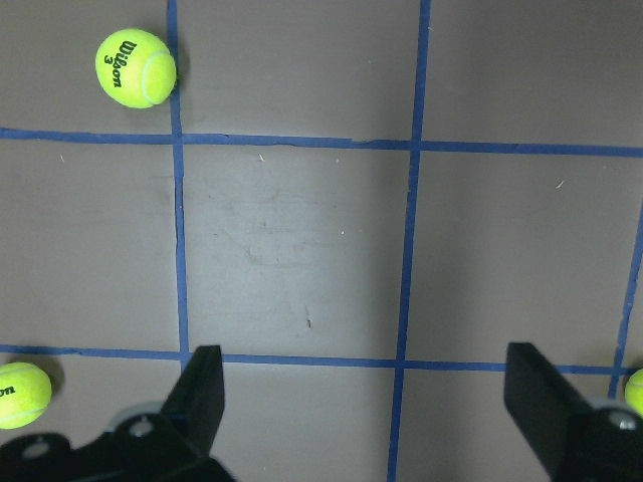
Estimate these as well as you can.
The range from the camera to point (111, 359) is 54 cm.
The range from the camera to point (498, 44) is 45 cm.
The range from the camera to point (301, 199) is 49 cm.
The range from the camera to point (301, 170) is 48 cm.
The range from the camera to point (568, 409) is 11 cm.
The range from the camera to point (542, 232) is 49 cm.
